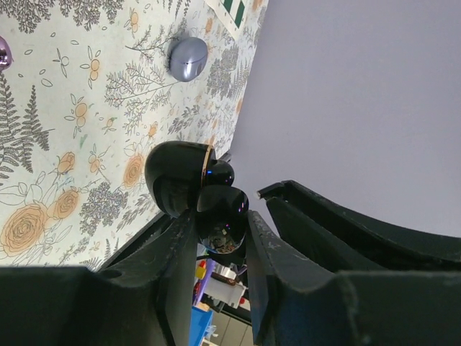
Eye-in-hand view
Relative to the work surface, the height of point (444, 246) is 27.3 cm.
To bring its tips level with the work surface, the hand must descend 14.4 cm.
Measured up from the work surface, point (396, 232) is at 24.8 cm.
